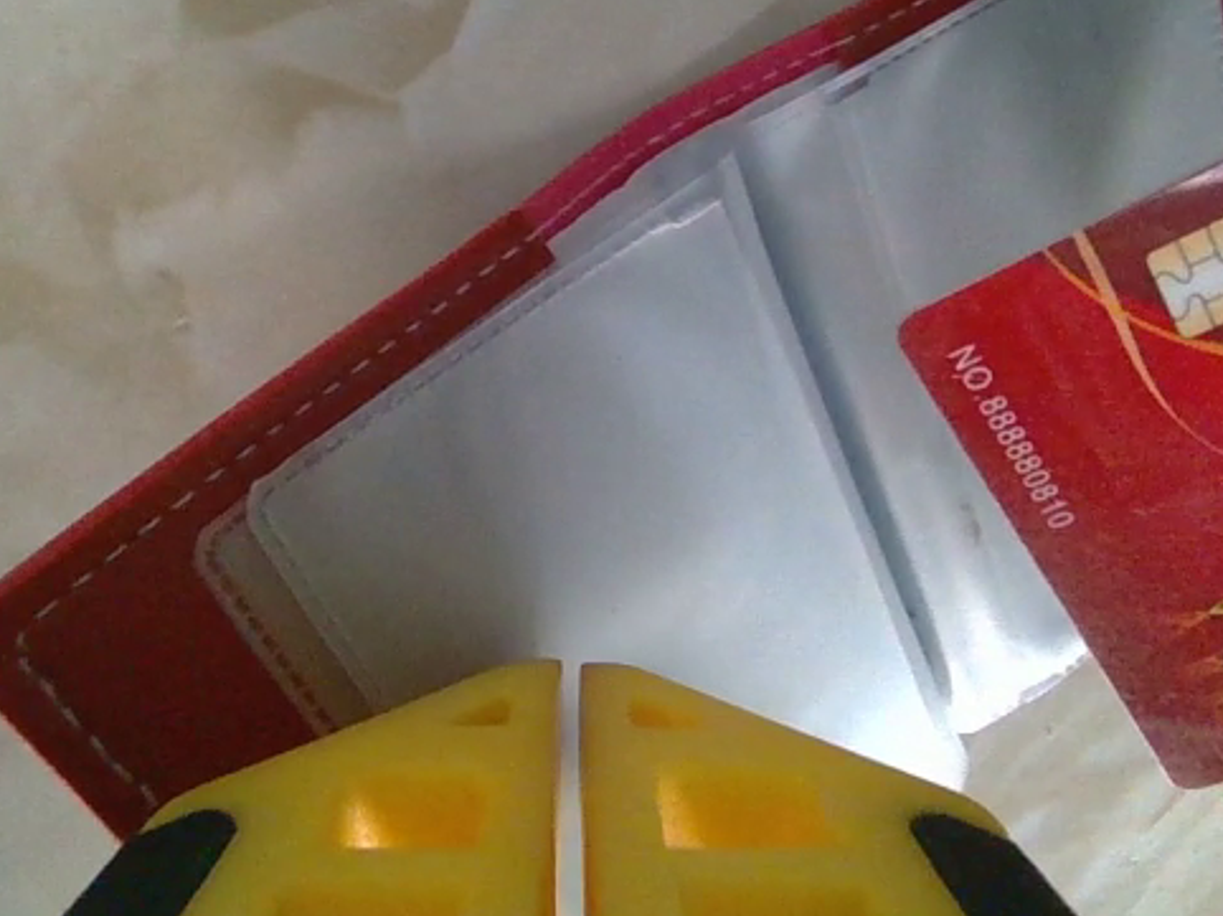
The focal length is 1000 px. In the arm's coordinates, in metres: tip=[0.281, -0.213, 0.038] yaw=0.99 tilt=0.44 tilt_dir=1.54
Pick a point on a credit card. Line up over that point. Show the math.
Credit card: pixel (1191, 518)
Where the gripper would land: (492, 594)
Gap right in the picture ≈ 0.068 m
Gap up in the picture ≈ 0.013 m
Picture right, in the arm's axes = (cos(yaw), sin(yaw)) = (cos(0.99), sin(0.99)) = (0.549, 0.836)
Picture up, in the arm's axes = (-sin(yaw), cos(yaw)) = (-0.836, 0.549)
Move = gap right × picture right + gap up × picture up = 0.068 × (0.549, 0.836) + 0.013 × (-0.836, 0.549) = (0.026, 0.064) m
Target = tip + move = (0.281, -0.213) + (0.026, 0.064) = (0.307, -0.149) m
Length of the move = √(0.026² + 0.064²) = 0.069 m
Lined up to begin with (within 0.02 m)? 0.069 ≥ 0.02, so no
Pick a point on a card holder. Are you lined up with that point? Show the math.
Card holder: pixel (607, 417)
Where the gripper would land: (492, 594)
Gap right in the picture ≈ 0.006 m
Gap up in the picture ≈ 0.028 m
Picture right, in the arm's axes = (cos(yaw), sin(yaw)) = (cos(0.99), sin(0.99)) = (0.549, 0.836)
Picture up, in the arm's axes = (-sin(yaw), cos(yaw)) = (-0.836, 0.549)
Move = gap right × picture right + gap up × picture up = 0.006 × (0.549, 0.836) + 0.028 × (-0.836, 0.549) = (-0.020, 0.020) m
Target = tip + move = (0.281, -0.213) + (-0.020, 0.020) = (0.261, -0.193) m
Length of the move = √((-0.020)² + 0.020²) = 0.028 m
Lined up (within 0.02 m)? 0.028 ≥ 0.02, so no
